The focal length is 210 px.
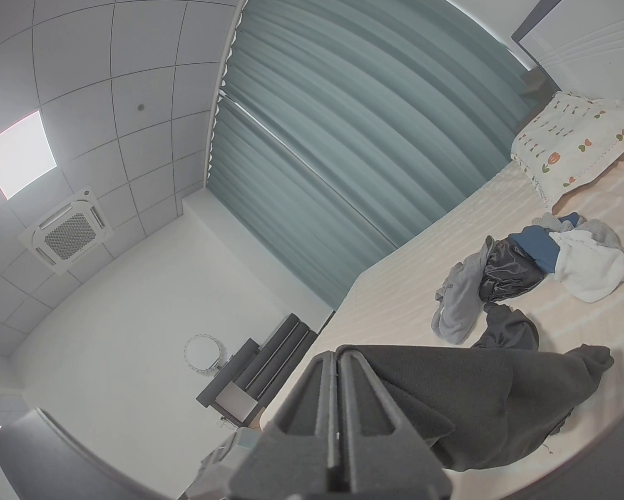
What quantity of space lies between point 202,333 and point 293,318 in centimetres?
126.6

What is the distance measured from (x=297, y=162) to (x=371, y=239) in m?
1.057

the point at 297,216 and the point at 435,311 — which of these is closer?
the point at 435,311

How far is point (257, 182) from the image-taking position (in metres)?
2.511

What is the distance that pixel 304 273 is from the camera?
3.067 meters

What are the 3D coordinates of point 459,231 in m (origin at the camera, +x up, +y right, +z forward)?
(0.084, 0.701, 0.886)

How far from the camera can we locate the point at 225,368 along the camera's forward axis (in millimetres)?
2328

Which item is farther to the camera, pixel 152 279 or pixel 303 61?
pixel 152 279

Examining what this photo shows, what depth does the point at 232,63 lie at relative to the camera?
169.9cm

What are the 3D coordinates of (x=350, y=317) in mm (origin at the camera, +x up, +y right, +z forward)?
(-426, 240, 1318)

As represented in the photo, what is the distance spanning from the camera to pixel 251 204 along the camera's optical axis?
9.353 feet

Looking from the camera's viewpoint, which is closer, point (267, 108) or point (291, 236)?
point (267, 108)

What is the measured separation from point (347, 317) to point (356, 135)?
53.54 inches

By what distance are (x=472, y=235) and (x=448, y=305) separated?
454 millimetres

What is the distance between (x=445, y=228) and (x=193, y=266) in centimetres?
321.2

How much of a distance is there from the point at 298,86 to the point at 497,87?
4.882ft

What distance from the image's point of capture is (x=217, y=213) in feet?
10.376

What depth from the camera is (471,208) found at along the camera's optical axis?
0.922 m

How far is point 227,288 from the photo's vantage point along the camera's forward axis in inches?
121.57

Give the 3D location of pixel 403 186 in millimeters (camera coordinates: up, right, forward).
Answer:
(503, 721, 1575)

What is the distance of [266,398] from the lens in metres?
2.281

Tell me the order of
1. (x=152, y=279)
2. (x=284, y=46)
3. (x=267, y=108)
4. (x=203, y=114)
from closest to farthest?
(x=284, y=46)
(x=267, y=108)
(x=203, y=114)
(x=152, y=279)

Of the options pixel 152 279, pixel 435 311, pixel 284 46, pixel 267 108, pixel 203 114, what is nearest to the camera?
pixel 435 311
